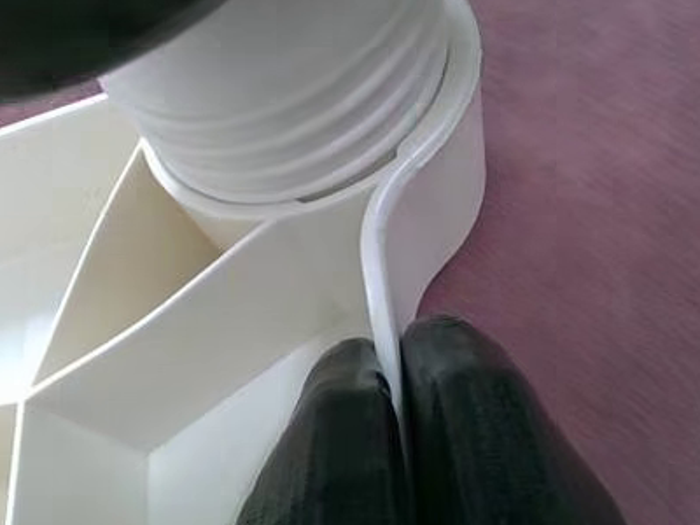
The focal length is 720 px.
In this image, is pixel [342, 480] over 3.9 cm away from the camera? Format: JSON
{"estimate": true}
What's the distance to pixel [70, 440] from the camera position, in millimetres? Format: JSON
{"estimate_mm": 132}
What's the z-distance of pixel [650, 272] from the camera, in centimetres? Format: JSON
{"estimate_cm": 13.2}
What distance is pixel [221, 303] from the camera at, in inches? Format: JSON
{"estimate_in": 5.0}
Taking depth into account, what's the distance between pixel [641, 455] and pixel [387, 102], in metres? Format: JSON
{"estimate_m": 0.071}
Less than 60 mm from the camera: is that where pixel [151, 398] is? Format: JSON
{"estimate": false}
